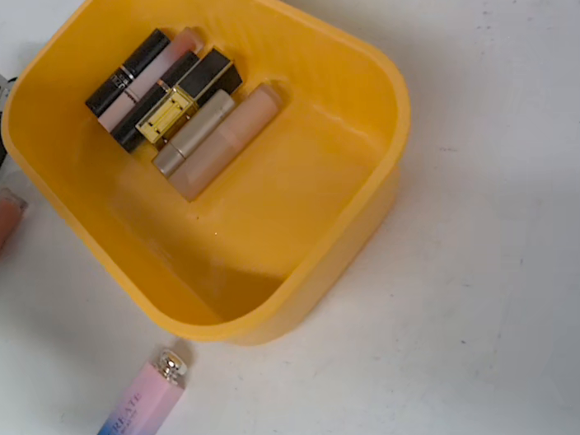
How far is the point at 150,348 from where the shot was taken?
320 millimetres

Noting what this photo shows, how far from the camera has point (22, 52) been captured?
1.511 feet

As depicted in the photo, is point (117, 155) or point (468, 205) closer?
point (468, 205)

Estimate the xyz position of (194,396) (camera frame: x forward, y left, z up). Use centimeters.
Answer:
(30.3, 5.4, -9.0)

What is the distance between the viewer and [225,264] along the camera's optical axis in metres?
0.326

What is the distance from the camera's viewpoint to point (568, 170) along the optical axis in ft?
1.001

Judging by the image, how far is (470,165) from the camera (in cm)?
31.7

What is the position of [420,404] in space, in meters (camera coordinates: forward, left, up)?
(0.278, -0.057, -0.080)

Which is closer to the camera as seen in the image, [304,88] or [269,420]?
[269,420]

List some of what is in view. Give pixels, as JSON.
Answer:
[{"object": "orange-yellow storage box", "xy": [376, 170]}]

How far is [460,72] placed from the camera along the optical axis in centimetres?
34.2

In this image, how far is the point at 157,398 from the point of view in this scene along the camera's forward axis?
0.952 feet

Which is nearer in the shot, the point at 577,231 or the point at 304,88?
the point at 577,231

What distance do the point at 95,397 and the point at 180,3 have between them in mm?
251

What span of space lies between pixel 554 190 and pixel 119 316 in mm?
245

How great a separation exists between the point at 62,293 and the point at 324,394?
0.180 metres

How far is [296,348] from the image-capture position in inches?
11.83

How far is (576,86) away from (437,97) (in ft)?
0.220
